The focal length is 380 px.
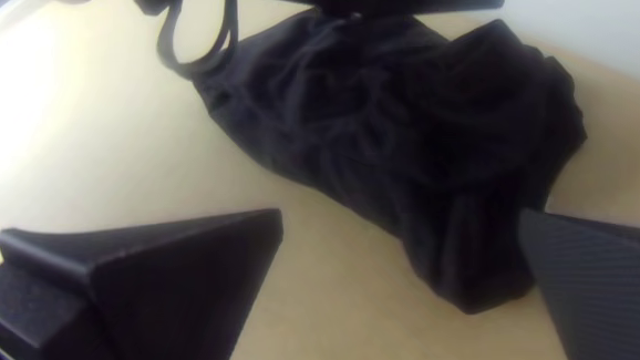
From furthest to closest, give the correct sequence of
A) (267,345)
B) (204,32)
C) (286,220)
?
(204,32) > (286,220) > (267,345)

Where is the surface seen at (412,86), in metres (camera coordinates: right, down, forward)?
(0.070, -0.071, 0.279)

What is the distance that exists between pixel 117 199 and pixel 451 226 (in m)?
0.248

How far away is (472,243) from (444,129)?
0.097 m

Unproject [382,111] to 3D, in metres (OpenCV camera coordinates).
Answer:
(0.042, -0.047, 0.253)

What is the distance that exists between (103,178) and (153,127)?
0.068 metres

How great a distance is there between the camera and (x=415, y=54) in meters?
0.304

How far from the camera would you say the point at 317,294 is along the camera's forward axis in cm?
22.2

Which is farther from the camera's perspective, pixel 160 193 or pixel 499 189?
pixel 160 193

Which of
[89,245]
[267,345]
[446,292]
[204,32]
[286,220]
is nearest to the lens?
[89,245]

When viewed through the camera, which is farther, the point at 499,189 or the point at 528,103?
the point at 528,103

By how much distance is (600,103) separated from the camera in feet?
0.989

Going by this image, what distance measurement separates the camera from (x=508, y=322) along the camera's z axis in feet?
0.638

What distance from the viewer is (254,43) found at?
1.116 feet

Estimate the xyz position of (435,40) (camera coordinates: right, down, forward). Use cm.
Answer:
(10.5, -12.9, 32.4)

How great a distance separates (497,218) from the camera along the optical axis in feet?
0.674

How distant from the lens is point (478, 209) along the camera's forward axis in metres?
0.199

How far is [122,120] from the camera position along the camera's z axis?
336 millimetres

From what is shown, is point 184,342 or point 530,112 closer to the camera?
point 184,342

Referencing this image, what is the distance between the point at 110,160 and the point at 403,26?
30.6 cm

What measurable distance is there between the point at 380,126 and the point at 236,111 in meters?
0.125

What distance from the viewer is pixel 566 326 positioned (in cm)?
7.5

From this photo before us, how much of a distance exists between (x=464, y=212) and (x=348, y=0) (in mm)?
128
